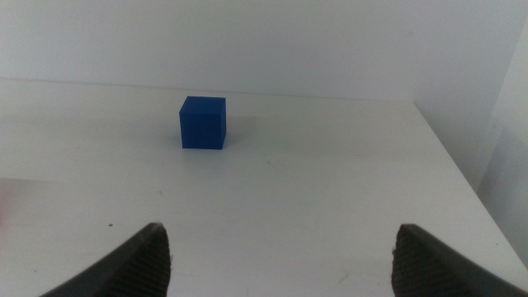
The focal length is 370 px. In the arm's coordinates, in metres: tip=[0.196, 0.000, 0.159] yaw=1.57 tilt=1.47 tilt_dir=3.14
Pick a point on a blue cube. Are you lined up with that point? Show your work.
Blue cube: pixel (202, 111)
Going straight down, the gripper lands: below the picture
Error right in the picture ≈ -0.077 m
Error up in the picture ≈ 0.329 m
Picture right, in the arm's axes = (cos(yaw), sin(yaw)) = (cos(1.57), sin(1.57)) = (0.001, 1.000)
Picture up, in the arm's axes = (-sin(yaw), cos(yaw)) = (-1.000, 0.001)
Move = error right * picture right + error up * picture up = -0.077 * (0.001, 1.000) + 0.329 * (-1.000, 0.001) = (-0.329, -0.077) m
New position = tip + move = (0.196, 0.000) + (-0.329, -0.077) = (-0.133, -0.077) m
Length of the move = sqrt((-0.329)^2 + (-0.077)^2) = 0.338 m
Lined up (within 0.02 m)? 0.338 >= 0.02, so no
